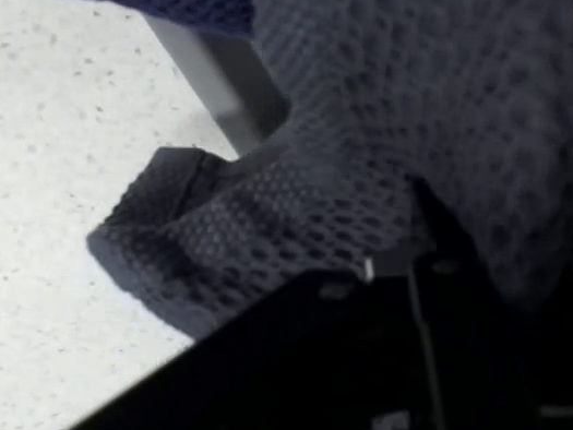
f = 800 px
For this image, determine the depth of the surface at (62,184). (Unit: centimetres) Reply in plain English.
Maybe 29 cm.
How far apart are the surface at (62,184) and the surface at (424,180) in real space, point to point, in centimetres? Reply in plain English.
About 18 cm, straight-line.
What is the distance between the camera and the surface at (66,389), in centimetres? Reply in plain English.
It's 37 cm away.
How far is the surface at (424,180) from where the picture was taken, in centimetres? Reply in plain English.
Roughly 14 cm.
What distance is the surface at (554,2) from the camera at, in centimetres? Reply in plain English.
Depth: 11 cm.
